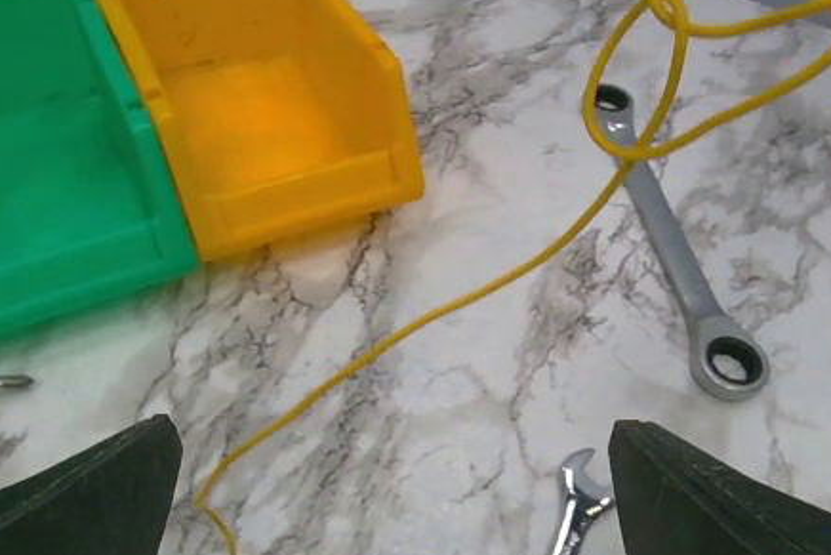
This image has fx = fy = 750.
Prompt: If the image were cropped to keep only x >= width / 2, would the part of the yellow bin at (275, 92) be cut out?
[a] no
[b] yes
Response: [b]

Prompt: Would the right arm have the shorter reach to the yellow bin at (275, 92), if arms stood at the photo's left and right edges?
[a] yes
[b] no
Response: [b]

